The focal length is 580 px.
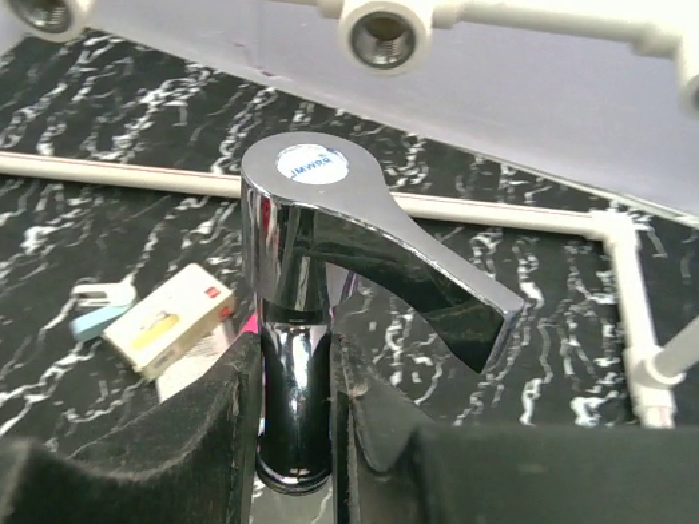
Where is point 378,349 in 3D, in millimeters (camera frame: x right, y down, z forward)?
(29, 88, 582)

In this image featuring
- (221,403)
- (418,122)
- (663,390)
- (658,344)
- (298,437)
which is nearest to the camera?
(221,403)

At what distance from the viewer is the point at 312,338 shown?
131mm

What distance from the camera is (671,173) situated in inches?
27.49

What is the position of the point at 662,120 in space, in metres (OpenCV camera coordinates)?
(0.346, -0.156, 0.657)

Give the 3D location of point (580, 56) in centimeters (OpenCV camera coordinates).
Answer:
(24.9, -22.1, 63.8)

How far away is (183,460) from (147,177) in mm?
648

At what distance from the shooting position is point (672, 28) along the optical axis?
10.02 inches

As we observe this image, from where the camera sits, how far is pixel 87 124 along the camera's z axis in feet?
2.42

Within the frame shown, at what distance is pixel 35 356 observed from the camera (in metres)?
0.55

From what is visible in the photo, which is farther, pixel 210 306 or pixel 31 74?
pixel 31 74

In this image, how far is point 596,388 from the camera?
0.57 m

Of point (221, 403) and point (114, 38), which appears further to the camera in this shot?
point (114, 38)

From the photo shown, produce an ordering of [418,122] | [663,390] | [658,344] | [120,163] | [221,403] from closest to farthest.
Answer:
[221,403], [663,390], [658,344], [120,163], [418,122]

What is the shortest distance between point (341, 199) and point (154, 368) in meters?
0.46

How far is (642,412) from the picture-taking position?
545 mm

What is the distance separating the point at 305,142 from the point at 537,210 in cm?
59.0

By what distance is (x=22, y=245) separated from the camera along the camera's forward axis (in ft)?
2.04

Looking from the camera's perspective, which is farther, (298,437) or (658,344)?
(658,344)

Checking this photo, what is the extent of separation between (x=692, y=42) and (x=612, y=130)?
18.47 inches

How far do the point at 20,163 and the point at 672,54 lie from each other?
2.203 ft

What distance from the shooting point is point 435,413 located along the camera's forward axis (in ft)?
1.79

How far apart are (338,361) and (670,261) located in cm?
66.4
